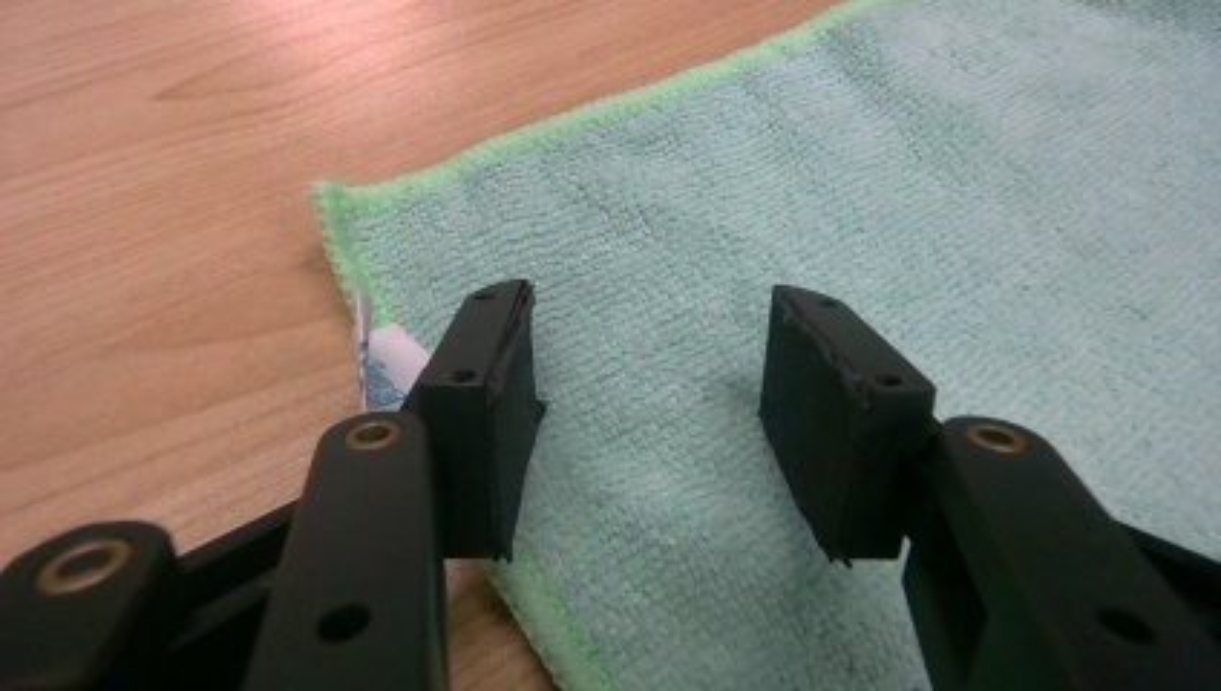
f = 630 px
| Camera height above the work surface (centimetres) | 10.4 |
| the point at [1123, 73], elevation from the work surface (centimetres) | 0.0 |
